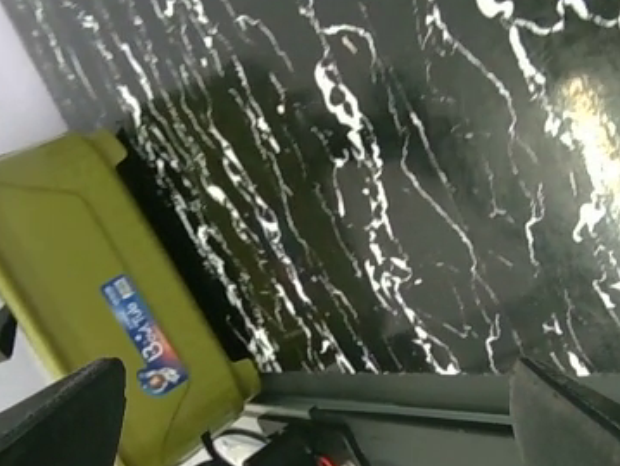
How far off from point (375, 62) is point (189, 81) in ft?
0.73

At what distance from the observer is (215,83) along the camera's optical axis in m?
0.50

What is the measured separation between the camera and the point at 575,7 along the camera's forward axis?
251mm

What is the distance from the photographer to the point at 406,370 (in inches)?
17.99

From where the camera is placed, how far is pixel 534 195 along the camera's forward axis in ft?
1.00

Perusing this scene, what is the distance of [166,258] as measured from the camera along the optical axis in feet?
2.24

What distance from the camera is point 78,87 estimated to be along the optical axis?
29.41 inches

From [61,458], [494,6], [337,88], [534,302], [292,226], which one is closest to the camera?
[61,458]

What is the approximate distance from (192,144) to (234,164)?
0.07 metres

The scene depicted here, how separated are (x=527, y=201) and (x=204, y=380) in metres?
0.44

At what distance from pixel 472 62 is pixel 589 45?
0.189ft

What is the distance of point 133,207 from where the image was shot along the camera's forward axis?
67.9cm

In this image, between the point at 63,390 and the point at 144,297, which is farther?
the point at 144,297

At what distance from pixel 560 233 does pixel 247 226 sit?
30.8 cm

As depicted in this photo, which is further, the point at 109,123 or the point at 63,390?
the point at 109,123

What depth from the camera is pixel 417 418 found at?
18.82 inches

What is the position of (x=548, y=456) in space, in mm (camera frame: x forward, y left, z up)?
(123, -45, -42)

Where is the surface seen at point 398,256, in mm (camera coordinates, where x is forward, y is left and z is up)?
(408, -53, -14)

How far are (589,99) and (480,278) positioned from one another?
0.400 ft

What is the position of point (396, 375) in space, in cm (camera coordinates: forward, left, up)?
(47.3, -6.1, -10.1)

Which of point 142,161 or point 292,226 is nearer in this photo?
point 292,226

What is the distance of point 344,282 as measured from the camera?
1.555 ft

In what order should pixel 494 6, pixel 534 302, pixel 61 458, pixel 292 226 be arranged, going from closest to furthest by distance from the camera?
pixel 61 458 → pixel 494 6 → pixel 534 302 → pixel 292 226
